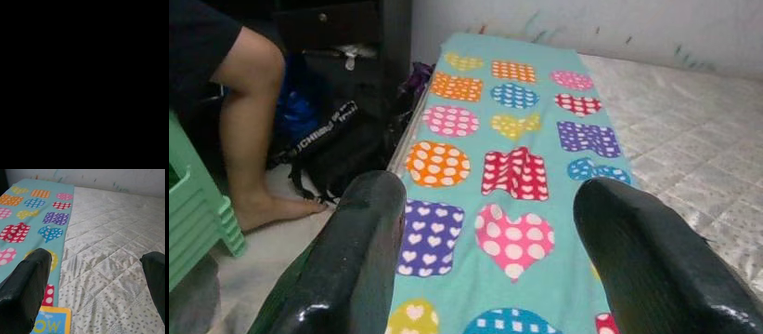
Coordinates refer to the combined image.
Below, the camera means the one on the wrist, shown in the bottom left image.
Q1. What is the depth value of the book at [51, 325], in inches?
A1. around 14.5 in

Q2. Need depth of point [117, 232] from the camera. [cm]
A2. around 76.7 cm

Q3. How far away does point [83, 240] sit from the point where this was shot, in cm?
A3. around 67.5 cm

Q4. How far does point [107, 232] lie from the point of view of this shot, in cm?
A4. around 75.6 cm

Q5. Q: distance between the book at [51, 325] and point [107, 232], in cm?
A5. around 53.2 cm

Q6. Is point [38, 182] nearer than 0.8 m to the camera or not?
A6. no

